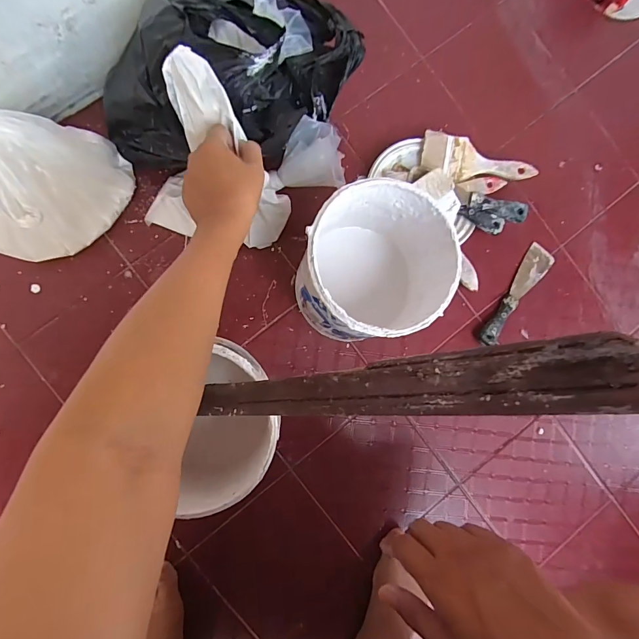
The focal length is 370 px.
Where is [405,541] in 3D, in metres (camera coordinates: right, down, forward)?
(0.067, 0.175, 0.277)

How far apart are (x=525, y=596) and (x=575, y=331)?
1.870 feet

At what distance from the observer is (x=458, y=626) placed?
226 mm

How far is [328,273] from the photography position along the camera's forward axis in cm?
58.6

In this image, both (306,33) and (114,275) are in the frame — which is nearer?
(306,33)

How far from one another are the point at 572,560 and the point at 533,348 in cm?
65.5

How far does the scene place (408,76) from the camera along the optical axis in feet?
2.240

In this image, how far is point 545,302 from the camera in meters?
0.662

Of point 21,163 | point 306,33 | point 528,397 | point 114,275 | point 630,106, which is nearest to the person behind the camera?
point 528,397

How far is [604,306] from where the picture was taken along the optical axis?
2.255 feet

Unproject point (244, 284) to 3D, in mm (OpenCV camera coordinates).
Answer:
(-121, -52, 584)

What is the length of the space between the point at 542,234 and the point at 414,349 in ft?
1.036

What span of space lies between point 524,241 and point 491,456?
37.4 cm

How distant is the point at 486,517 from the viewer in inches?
23.76

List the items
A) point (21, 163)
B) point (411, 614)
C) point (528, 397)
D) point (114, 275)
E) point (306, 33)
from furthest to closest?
1. point (114, 275)
2. point (306, 33)
3. point (21, 163)
4. point (411, 614)
5. point (528, 397)

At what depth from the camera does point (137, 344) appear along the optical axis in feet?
0.805

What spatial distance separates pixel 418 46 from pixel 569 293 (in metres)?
0.521

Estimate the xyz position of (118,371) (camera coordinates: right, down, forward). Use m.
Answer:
(-0.128, 0.034, 0.224)

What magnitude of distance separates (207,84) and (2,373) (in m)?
0.496

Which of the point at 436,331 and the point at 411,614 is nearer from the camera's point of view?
the point at 411,614

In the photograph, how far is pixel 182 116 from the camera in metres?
0.446

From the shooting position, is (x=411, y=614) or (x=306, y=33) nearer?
(x=411, y=614)

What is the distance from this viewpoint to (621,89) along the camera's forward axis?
0.761m
